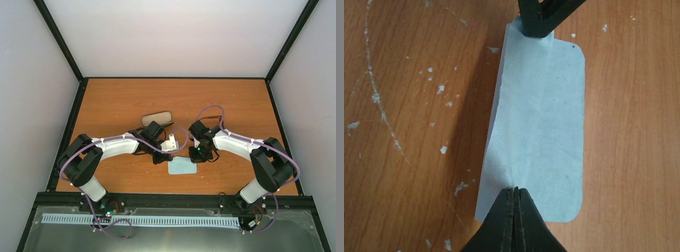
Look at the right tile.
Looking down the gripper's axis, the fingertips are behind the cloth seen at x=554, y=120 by 2.4 inches.
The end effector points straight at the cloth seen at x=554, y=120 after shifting 1.1 inches right and 0.6 inches up.
